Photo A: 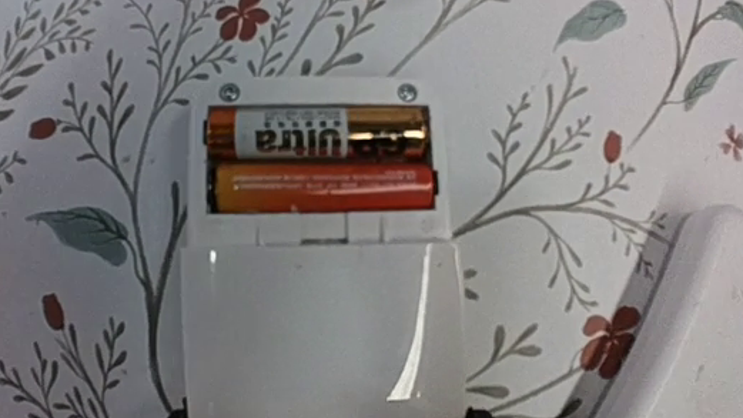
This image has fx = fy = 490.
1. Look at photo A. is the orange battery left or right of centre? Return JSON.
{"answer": "left"}
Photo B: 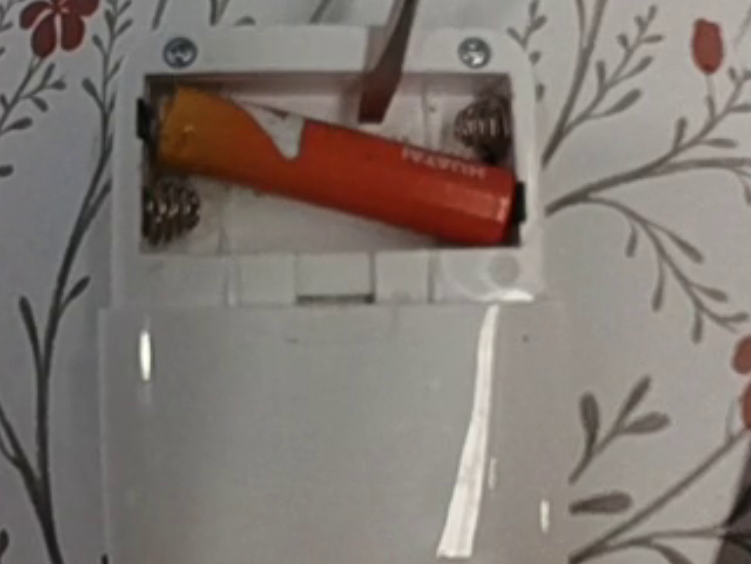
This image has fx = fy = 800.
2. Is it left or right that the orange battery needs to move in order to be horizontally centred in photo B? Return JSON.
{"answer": "right"}
